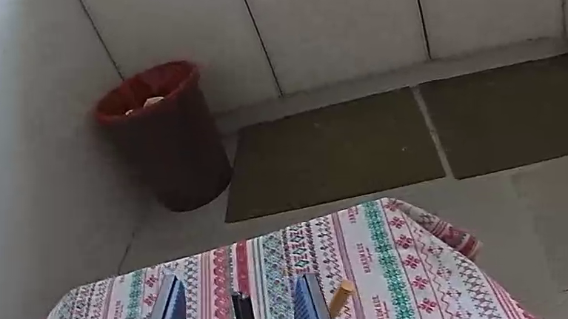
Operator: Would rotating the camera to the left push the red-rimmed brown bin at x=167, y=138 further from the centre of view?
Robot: no
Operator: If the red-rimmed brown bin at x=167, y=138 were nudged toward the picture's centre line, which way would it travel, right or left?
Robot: right
